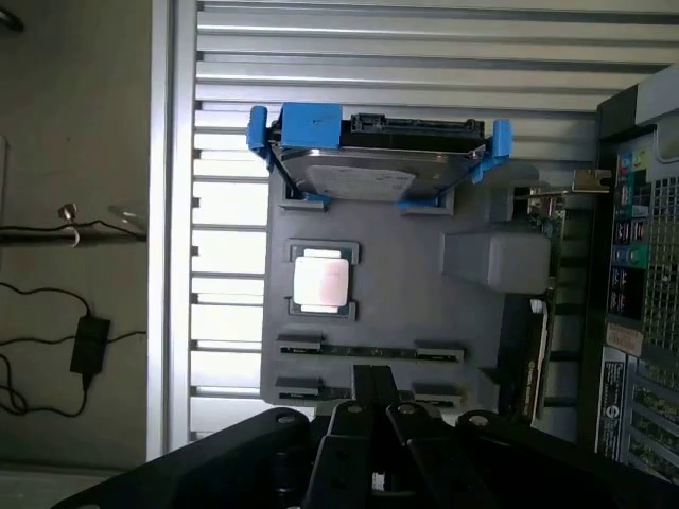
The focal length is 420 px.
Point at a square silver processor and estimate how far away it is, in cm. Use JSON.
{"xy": [321, 278], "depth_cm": 32.6}
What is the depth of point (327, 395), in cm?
34.3
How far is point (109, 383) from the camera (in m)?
1.22
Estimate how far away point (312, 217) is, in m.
0.34
